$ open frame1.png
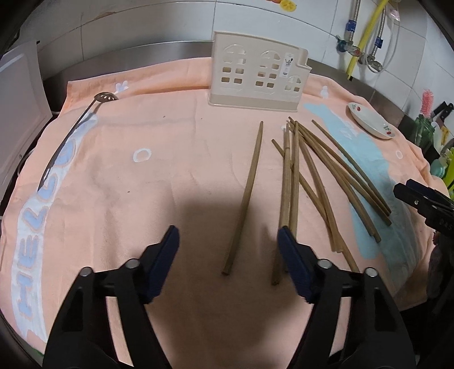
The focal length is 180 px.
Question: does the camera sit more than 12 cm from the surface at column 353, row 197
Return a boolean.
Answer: true

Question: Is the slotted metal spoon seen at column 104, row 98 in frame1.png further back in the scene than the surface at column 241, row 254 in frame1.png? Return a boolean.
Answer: true

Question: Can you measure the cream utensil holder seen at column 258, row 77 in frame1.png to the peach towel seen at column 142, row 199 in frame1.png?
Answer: Measured point to point, the cream utensil holder seen at column 258, row 77 in frame1.png and the peach towel seen at column 142, row 199 in frame1.png are 26.7 cm apart.

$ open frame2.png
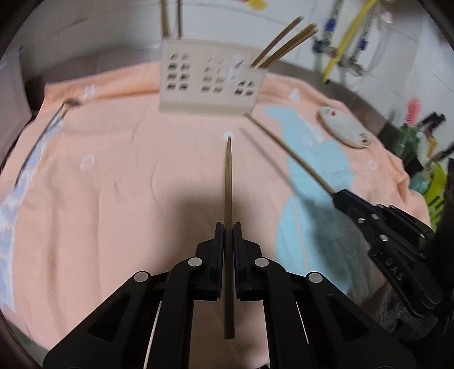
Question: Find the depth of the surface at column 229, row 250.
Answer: The surface at column 229, row 250 appears at a camera distance of 11.7 cm.

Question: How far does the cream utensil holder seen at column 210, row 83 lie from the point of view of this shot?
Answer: The distance between the lens and the cream utensil holder seen at column 210, row 83 is 26.6 cm.

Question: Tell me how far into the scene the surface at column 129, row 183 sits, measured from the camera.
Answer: The distance from the camera to the surface at column 129, row 183 comes out to 18.9 cm.

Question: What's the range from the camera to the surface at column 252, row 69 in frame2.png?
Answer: In camera coordinates, the surface at column 252, row 69 in frame2.png has a depth of 25.8 cm.

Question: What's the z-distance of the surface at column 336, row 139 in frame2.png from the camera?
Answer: The surface at column 336, row 139 in frame2.png is at a depth of 38.5 cm.

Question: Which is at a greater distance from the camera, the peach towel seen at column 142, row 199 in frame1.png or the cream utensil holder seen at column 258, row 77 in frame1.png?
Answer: Between the peach towel seen at column 142, row 199 in frame1.png and the cream utensil holder seen at column 258, row 77 in frame1.png, the more distant from the lens is the cream utensil holder.

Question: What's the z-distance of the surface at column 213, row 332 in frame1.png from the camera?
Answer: The photo places the surface at column 213, row 332 in frame1.png at a depth of 9.4 cm.

